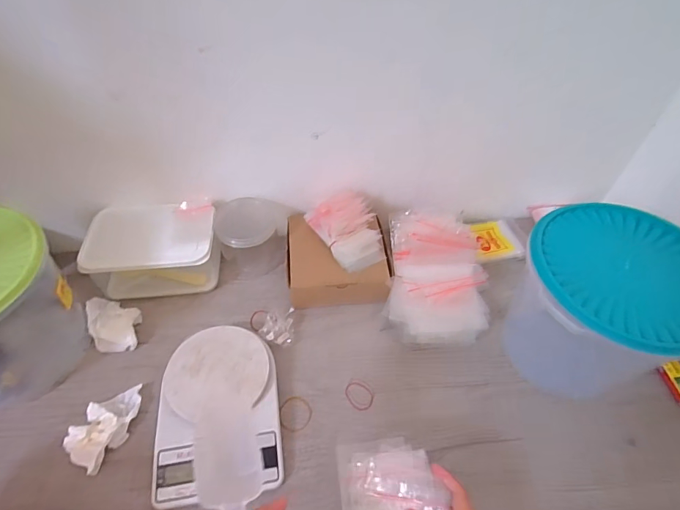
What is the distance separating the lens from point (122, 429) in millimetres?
518

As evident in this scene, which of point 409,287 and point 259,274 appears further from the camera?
point 259,274

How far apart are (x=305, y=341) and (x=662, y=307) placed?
1.455 feet

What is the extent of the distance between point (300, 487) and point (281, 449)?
48mm

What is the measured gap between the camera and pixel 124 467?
1.627ft

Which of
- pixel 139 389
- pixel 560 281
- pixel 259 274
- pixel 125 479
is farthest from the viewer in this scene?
pixel 259 274

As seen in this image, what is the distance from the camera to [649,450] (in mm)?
525

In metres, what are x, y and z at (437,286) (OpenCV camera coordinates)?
(0.146, 0.047, 0.608)

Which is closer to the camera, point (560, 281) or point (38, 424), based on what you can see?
point (560, 281)

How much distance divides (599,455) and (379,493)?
31.9cm

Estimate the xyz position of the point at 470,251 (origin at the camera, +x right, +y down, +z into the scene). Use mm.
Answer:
(203, -5, 635)

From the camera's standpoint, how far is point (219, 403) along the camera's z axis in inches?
20.27

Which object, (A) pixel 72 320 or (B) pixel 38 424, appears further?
(A) pixel 72 320

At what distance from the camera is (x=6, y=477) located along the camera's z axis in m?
0.484

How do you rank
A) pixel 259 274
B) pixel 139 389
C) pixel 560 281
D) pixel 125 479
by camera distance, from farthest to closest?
pixel 259 274 > pixel 139 389 > pixel 125 479 > pixel 560 281

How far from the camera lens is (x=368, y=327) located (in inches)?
24.59

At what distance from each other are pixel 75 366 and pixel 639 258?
755 mm

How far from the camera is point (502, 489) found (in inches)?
19.33

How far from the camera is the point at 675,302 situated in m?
0.436

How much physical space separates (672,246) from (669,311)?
0.108 metres

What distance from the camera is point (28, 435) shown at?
1.713 feet

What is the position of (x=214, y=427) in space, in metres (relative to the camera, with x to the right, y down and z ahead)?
(-0.154, 0.212, 0.498)

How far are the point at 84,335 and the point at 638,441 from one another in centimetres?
78.1
